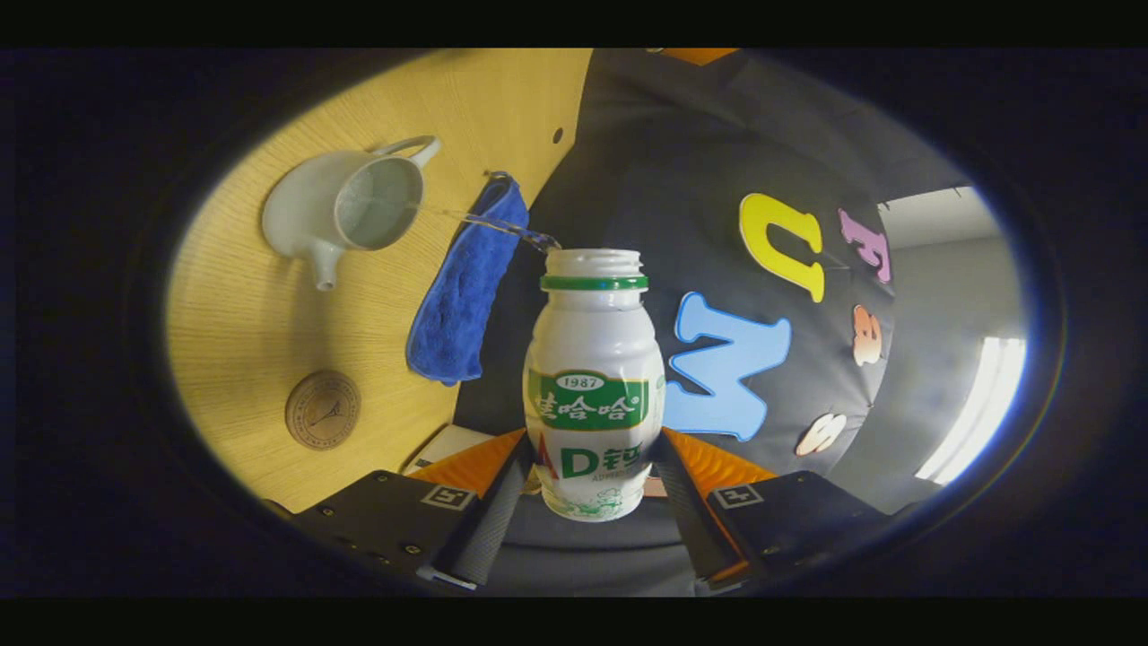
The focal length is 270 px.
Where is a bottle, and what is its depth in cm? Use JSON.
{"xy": [592, 371], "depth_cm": 9.2}
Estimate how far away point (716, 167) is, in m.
0.455
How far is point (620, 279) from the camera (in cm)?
9.2
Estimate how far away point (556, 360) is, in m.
0.094
